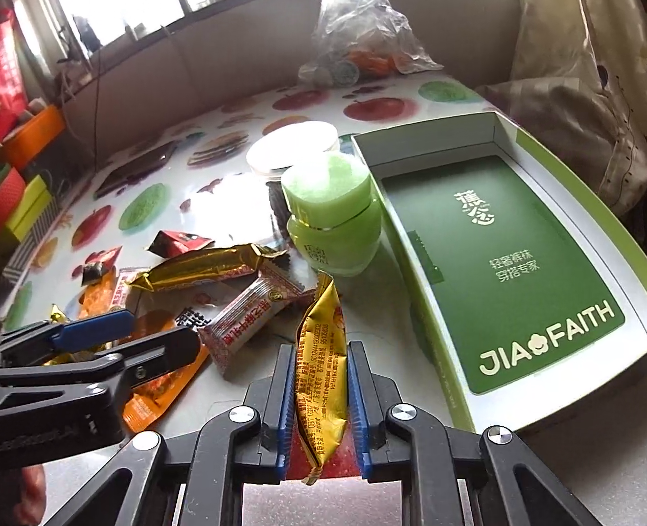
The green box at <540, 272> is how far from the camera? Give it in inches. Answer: It's 7 in away.
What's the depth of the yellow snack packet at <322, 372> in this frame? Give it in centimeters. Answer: Somewhere near 11 cm.
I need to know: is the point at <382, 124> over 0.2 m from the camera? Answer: yep
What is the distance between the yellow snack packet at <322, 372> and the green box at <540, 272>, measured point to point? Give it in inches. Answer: Estimated: 6 in.
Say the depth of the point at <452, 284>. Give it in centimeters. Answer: Estimated at 18 cm.
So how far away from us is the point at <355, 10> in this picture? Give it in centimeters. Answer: I'd say 36 cm.
